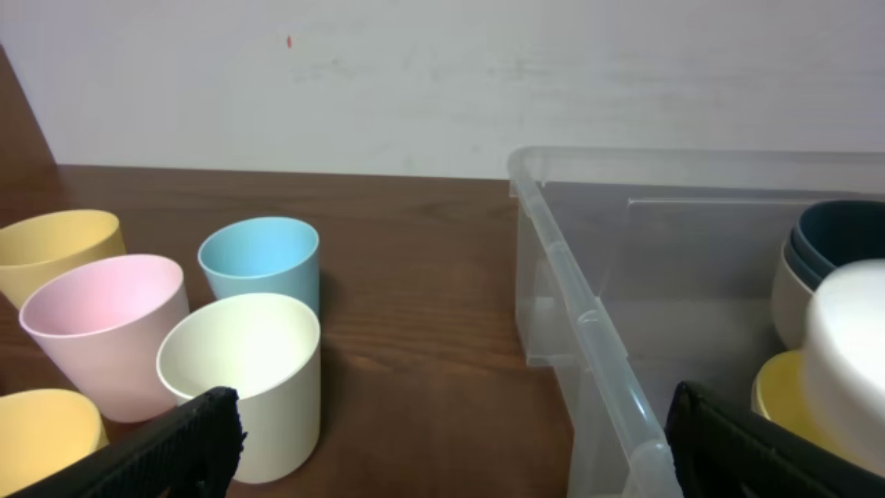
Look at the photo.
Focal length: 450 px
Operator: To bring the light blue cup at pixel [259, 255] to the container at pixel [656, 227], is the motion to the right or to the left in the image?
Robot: right
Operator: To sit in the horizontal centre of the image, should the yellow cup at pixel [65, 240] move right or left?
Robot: right
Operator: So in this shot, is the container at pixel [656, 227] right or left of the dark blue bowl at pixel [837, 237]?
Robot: left
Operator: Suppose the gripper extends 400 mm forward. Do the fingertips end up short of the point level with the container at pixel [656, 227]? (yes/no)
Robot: No
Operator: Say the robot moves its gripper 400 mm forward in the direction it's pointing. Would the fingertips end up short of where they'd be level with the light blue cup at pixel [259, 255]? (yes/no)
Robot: No
